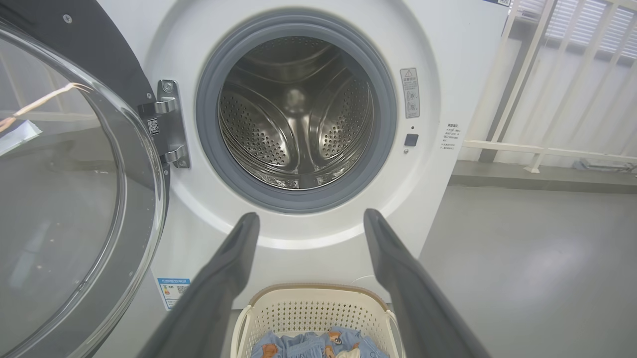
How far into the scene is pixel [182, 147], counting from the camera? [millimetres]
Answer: 401
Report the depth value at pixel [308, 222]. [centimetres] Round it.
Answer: 51
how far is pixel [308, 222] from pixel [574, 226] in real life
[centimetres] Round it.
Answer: 144
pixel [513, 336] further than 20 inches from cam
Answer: yes
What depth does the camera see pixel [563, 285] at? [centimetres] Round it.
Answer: 80
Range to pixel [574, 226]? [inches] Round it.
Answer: 45
